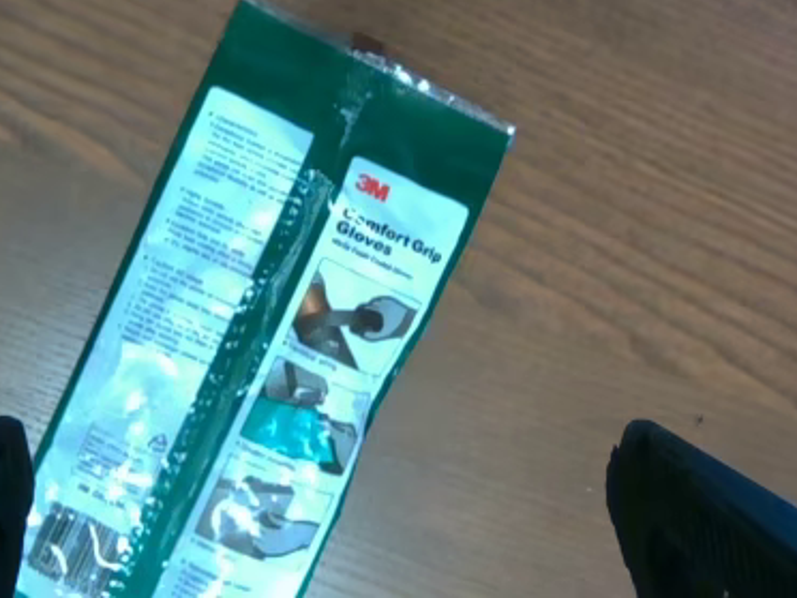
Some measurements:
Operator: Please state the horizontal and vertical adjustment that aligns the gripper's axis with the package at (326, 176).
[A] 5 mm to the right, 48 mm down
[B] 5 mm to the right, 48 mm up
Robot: [A]
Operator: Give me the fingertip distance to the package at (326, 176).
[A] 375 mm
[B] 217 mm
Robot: [B]
